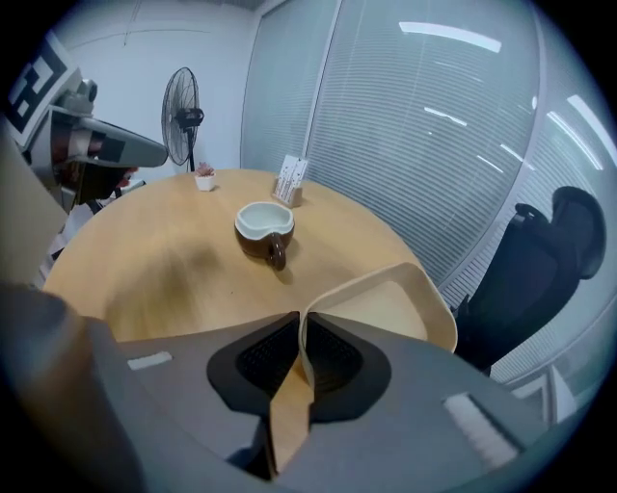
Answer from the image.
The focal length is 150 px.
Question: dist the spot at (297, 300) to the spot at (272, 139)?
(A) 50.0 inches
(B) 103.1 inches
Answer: A

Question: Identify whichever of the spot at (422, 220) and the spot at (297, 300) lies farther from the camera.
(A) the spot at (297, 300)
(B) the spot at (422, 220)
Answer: B

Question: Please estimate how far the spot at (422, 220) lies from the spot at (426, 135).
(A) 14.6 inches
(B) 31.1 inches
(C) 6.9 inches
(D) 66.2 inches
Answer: A

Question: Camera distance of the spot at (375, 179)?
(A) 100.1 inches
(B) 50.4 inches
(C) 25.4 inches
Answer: C

